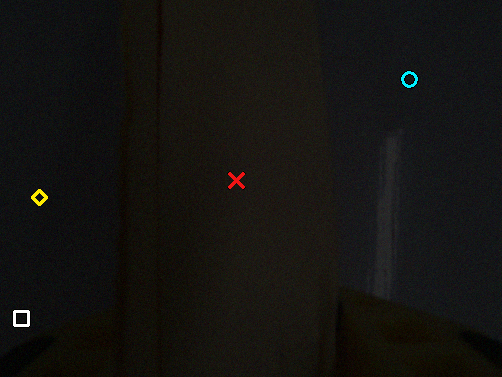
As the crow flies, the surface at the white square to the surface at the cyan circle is 257 mm.
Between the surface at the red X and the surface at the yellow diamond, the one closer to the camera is the surface at the red X.
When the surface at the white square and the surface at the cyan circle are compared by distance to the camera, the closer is the surface at the white square.
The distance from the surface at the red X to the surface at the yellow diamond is 150 mm.
